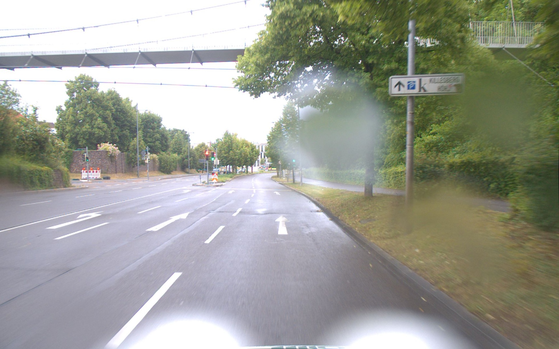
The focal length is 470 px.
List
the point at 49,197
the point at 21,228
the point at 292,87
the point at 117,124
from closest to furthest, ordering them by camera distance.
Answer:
1. the point at 21,228
2. the point at 292,87
3. the point at 49,197
4. the point at 117,124

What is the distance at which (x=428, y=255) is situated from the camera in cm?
752

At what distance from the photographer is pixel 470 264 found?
630cm

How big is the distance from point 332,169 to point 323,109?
44553mm

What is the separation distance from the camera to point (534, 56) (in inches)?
213

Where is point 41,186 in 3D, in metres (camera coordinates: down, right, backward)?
(0.89, -15.18, -29.37)

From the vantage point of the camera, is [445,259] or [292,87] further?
[292,87]

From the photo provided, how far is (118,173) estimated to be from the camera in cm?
6554

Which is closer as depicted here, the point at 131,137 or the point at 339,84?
the point at 339,84

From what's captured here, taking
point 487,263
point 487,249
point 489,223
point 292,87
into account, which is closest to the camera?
point 487,263

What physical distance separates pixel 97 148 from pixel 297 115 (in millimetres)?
32881

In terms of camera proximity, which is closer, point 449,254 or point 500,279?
point 500,279

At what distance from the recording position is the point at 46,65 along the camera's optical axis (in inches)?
932

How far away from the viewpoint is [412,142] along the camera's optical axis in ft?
106

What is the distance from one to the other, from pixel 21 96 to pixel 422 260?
113 feet

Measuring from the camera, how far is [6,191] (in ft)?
83.5

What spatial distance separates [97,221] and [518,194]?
35.3 feet

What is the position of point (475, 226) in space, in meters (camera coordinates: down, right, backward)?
(0.90, 3.28, -8.05)

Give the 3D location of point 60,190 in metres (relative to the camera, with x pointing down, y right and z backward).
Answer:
(1.17, -14.65, -30.82)

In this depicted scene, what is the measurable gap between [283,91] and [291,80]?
3.07ft

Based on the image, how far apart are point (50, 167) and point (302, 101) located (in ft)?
74.3

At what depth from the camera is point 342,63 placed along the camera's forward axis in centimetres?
1415

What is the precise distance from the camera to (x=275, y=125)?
5452cm
